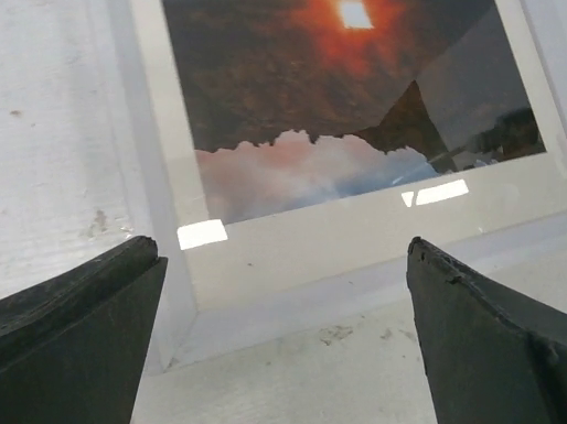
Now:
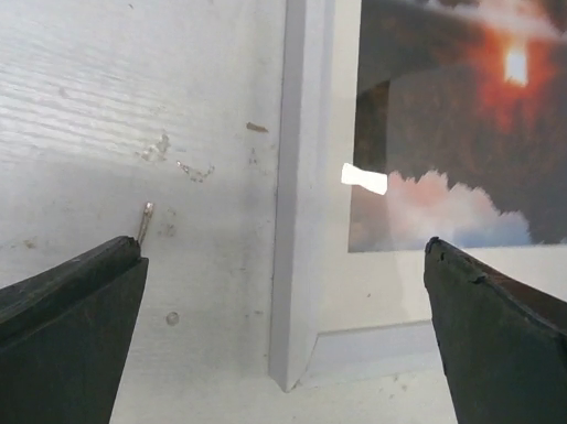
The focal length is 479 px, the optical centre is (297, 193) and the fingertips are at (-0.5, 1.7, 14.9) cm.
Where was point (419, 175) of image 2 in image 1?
[273, 139]
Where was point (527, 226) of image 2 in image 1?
[425, 157]
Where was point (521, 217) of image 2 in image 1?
[413, 151]
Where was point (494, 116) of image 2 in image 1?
[344, 63]
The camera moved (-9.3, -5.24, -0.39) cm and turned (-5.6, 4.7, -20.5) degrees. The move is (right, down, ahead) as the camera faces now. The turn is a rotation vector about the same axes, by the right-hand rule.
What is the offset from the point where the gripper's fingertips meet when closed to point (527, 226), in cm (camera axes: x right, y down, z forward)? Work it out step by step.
Same point in image 1: (425, 157)
Lens distortion: small
With the camera's turn undone = (425, 157) rotated by (5.6, -4.7, 20.5) degrees = (398, 151)
Parallax in x = 398 - 527 = -129 px
Pixels from centre = 398 - 297 = 101 px
Depth = (focal length × move right - pixels from centre × move ahead) / parallax = (479 × (-9.3) - 101 × (-0.39)) / (-129) = (-4454.7 - (-39.39)) / (-129) = -4415.31 / (-129) = 34.2 cm
Right of the camera ≈ 16.6 cm
Down from the camera ≈ 2.4 cm
Offset = (right, down, depth) - fingertips = (16.6, 2.4, 34.2) - (-0.5, 1.7, 14.9) = (17.1, 0.7, 19.3) cm
Between the fingers? no
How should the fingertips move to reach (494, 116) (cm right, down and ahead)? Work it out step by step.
Same point in image 1: (344, 63)
Lens distortion: small
With the camera's turn undone = (344, 63) rotated by (5.6, -4.7, 20.5) degrees = (358, 32)
Parallax in x = 358 - 494 = -136 px
Pixels from centre = 358 - 297 = 61 px
Depth = (focal length × move right - pixels from centre × move ahead) / parallax = (479 × (-9.3) - 61 × (-0.39)) / (-136) = (-4454.7 - (-23.79)) / (-136) = -4430.91 / (-136) = 32.6 cm
Right of the camera = (x - centre x) × depth / focal length = (494 - 297) × 32.6 / 479 = 13.4 cm
Down from the camera = (y - centre y) × depth / focal length = (116 - 193) × 32.6 / 479 = -5.2 cm
Offset = (right, down, depth) - fingertips = (13.4, -5.2, 32.6) - (-0.5, 1.7, 14.9) = (13.9, -6.9, 17.7) cm
Between the fingers? no
